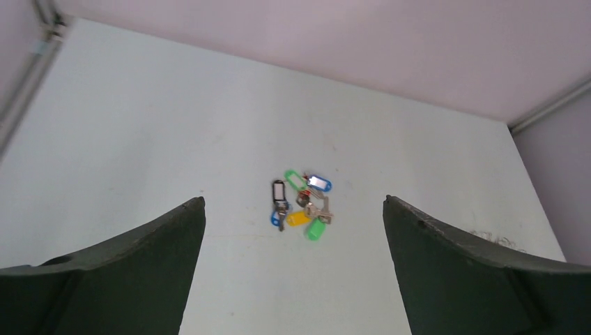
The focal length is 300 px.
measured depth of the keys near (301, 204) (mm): 535
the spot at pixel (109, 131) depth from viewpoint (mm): 484
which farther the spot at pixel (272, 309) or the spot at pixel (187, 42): spot at pixel (187, 42)
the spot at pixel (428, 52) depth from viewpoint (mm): 663
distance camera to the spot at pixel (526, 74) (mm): 725
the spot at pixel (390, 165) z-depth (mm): 655
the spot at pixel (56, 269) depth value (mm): 62
